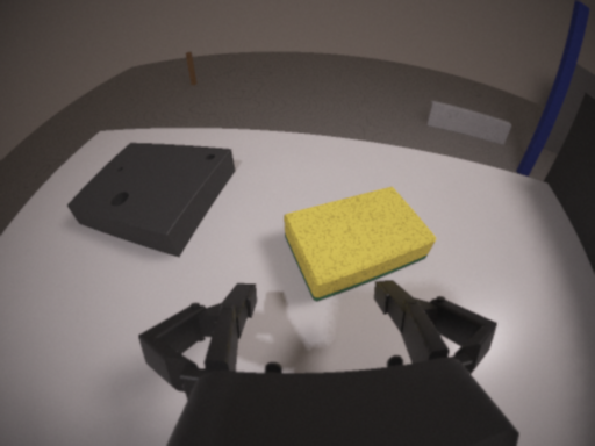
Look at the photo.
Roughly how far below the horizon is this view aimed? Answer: ~47°
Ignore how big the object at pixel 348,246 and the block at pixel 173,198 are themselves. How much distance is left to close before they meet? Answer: ~8.2 centimeters
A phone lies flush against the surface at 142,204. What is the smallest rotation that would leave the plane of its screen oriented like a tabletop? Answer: ~0°
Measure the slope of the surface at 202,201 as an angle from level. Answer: ~90°
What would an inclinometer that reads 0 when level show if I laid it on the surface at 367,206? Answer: ~0°
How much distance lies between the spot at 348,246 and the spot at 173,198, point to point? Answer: ~15.5 centimeters
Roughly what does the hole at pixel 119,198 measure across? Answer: ~2.1 centimeters
